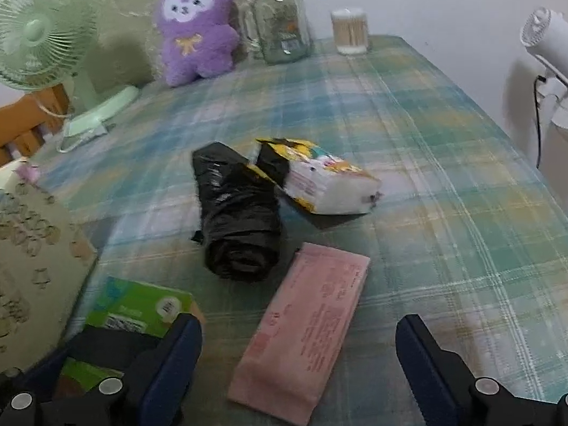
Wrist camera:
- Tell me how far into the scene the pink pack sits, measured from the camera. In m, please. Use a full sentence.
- Looking through the camera, the pink pack is about 0.137 meters away.
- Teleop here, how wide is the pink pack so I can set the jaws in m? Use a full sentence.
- The estimated width of the pink pack is 0.040 meters.
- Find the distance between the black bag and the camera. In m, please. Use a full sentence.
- Relative to the camera, the black bag sits at a depth of 0.172 meters.
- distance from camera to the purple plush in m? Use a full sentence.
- In camera coordinates, the purple plush has a depth of 0.432 meters.
